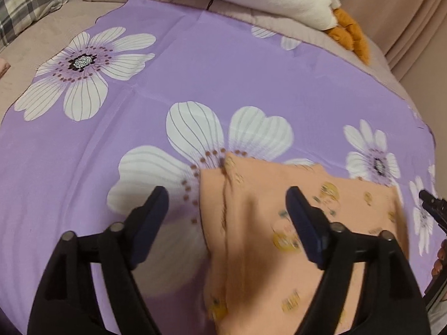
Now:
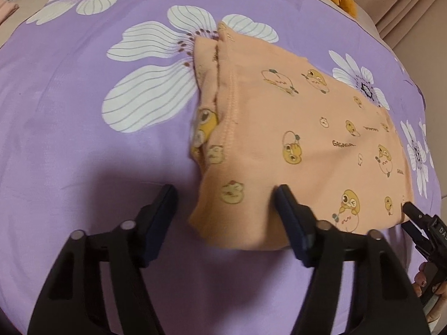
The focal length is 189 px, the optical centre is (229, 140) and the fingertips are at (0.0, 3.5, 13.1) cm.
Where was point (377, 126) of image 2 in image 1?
[383, 221]
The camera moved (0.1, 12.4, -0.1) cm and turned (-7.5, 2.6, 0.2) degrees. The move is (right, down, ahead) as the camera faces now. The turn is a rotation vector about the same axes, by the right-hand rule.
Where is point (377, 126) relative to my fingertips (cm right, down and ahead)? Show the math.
Match in image 1: (383, 221)
Lens distortion: too large to triangulate
Depth by eye ~ 22.7 cm
Right of the camera ~ 23.0 cm
Down from the camera ~ -2.1 cm
Offset = (right, down, depth) - fingertips = (23.0, -2.1, 22.7) - (0.0, 3.5, 13.1) = (23.0, -5.6, 9.6) cm
If I closed now, would that point be between the fingertips? no
